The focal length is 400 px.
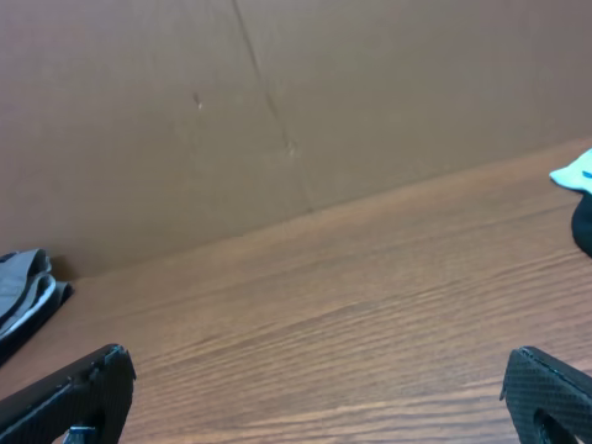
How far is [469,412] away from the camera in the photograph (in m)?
0.261

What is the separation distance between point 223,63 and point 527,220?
0.436 meters

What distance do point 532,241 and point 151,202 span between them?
1.824 ft

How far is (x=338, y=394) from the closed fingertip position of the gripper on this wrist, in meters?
0.245

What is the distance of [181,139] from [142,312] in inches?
10.14

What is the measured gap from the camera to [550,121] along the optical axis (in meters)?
0.550

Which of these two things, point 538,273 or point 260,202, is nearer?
point 538,273

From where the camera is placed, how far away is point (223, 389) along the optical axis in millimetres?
369

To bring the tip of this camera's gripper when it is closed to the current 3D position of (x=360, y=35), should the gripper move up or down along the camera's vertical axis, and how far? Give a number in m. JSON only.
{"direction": "up", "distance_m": 0.283}

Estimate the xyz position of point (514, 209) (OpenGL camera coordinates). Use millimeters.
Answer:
(255, 15, -450)

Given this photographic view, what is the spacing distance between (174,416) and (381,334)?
19.9 cm

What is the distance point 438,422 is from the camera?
0.866 feet

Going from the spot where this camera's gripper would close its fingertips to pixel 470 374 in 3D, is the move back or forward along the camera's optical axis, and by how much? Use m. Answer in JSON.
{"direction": "forward", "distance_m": 0.191}

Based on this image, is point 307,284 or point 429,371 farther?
point 307,284

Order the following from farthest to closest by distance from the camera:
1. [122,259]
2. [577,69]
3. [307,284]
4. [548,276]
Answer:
[122,259] > [577,69] > [307,284] > [548,276]

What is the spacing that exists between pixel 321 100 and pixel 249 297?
0.292 metres

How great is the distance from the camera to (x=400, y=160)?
0.600 m

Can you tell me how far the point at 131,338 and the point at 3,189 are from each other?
15.14 inches

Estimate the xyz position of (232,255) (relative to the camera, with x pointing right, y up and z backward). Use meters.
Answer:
(-0.096, -0.052, -0.617)

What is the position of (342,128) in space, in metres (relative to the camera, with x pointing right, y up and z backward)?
(0.069, 0.137, -0.586)

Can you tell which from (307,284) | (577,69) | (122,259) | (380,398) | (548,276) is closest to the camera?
(380,398)

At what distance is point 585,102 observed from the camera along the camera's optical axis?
53.4 cm

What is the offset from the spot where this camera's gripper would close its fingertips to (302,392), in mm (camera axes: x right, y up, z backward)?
(1, -107, -236)

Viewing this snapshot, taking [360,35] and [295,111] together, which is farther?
[295,111]

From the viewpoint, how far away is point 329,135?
592 millimetres

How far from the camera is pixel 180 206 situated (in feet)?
2.202

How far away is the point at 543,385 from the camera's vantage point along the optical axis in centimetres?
7.7
